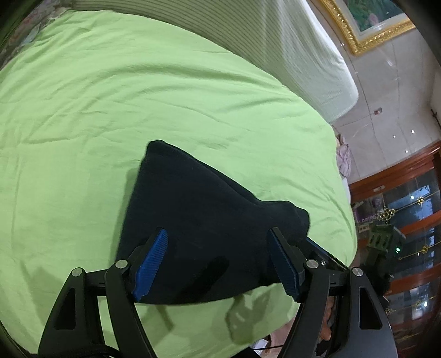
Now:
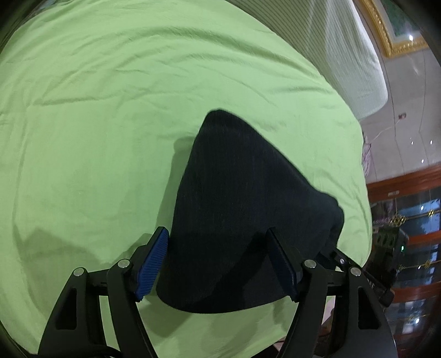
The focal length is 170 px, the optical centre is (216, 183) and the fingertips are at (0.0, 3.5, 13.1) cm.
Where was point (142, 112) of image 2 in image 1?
[101, 147]
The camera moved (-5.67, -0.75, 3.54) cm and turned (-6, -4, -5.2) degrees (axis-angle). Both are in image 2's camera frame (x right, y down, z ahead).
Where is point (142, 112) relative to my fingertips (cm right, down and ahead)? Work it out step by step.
Same point in image 1: (101, 147)
Lens distortion: too large to triangulate
Depth ≈ 15.1 cm
Right of the camera ≈ -7.6 cm
Down from the camera ≈ -7.2 cm
Offset = (right, down, depth) − fingertips = (-7.6, -7.2, 15.1) − (0.0, 3.5, 13.1) = (-7.6, -10.7, 2.0) cm
Would closing now pinch that exact spot? no
